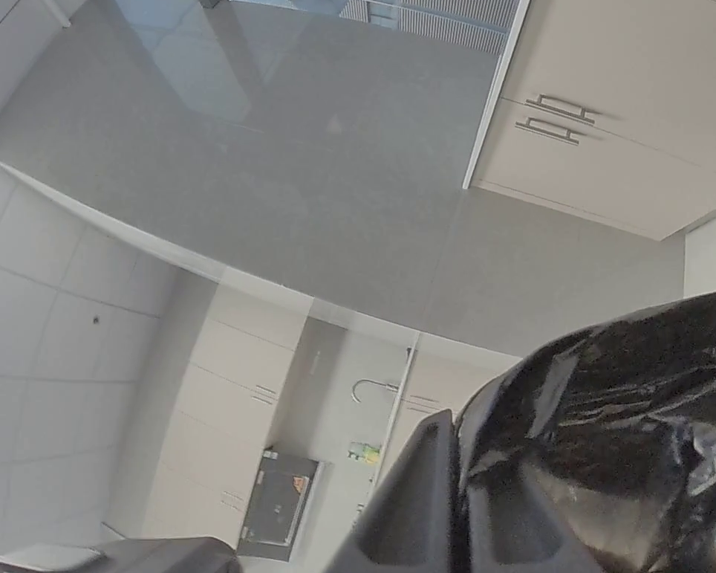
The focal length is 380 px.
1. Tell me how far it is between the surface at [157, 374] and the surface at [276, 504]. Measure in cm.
I'd say 132.5 cm.
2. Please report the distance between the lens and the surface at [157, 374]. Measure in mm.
Roughly 2982 mm from the viewpoint.
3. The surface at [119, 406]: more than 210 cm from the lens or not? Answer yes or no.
Yes
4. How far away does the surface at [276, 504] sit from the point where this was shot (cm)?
Roughly 253.7 cm.
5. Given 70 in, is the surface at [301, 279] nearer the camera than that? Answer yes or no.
Yes
